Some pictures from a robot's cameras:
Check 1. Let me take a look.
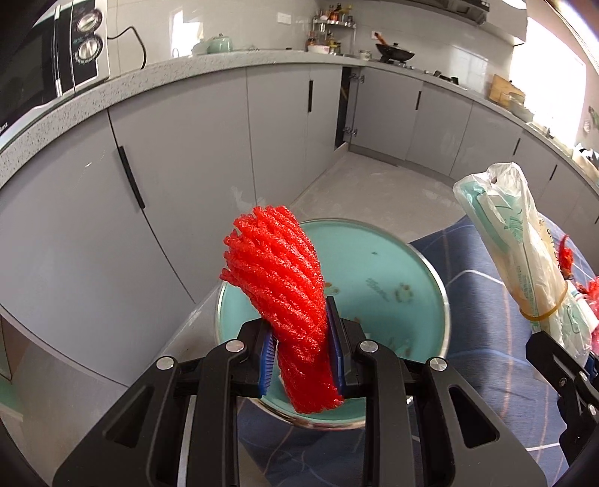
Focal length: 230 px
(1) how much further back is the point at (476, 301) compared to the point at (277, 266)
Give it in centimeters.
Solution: 8.3 cm
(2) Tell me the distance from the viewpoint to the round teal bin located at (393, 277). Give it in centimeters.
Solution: 27.1 cm
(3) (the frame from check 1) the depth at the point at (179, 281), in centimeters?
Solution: 60.7 cm
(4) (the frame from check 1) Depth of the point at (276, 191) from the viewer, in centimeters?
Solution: 95.0 cm
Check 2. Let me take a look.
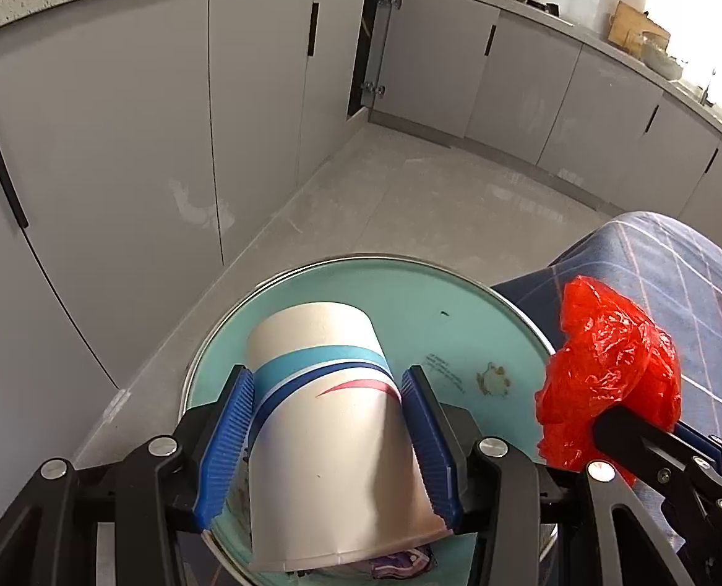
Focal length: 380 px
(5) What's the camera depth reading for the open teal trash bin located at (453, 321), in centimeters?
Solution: 27.2 cm
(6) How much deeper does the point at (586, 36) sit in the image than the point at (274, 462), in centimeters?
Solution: 99.6 cm
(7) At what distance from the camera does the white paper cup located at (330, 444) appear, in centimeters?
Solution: 9.7 cm
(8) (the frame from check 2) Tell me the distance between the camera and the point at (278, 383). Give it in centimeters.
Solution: 11.3 cm
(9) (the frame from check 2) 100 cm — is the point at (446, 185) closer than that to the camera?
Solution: No
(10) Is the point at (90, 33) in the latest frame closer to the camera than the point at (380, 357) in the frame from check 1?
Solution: No
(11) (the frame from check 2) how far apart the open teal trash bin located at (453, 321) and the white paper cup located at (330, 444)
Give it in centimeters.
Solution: 19.2 cm
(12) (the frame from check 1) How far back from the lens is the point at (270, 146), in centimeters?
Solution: 76.3 cm
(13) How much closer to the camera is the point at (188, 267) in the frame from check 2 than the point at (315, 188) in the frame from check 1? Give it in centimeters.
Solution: 60.7 cm
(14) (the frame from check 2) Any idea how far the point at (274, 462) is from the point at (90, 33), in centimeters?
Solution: 47.7 cm
